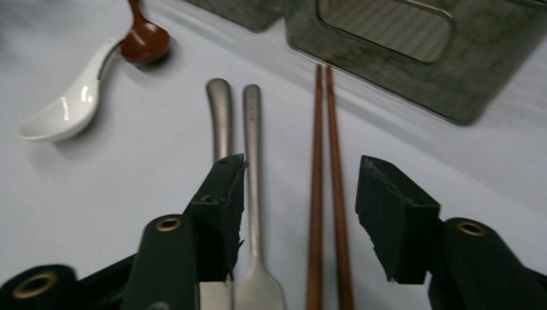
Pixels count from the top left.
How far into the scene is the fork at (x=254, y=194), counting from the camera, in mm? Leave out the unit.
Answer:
156
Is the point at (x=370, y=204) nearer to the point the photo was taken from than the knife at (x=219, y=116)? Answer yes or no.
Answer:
Yes.
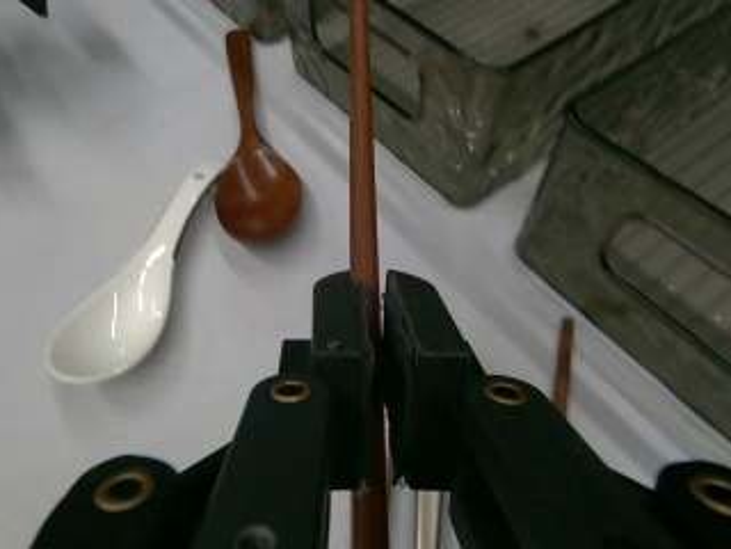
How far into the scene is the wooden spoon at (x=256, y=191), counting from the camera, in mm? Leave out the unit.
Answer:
229
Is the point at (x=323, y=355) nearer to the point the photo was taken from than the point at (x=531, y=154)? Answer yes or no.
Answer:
Yes.
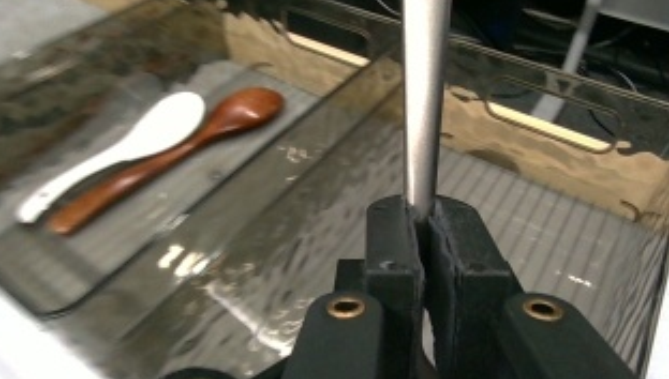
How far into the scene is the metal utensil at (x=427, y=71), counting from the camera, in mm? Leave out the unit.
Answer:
82
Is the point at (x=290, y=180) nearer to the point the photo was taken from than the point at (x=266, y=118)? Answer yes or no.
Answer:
Yes.
